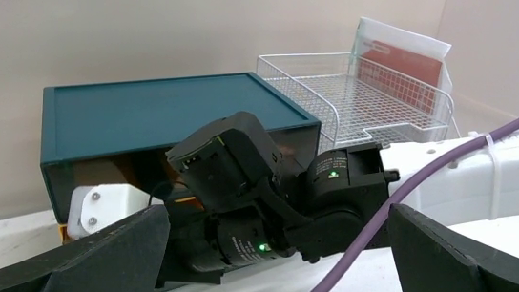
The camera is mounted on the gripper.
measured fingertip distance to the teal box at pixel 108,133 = 346 millimeters
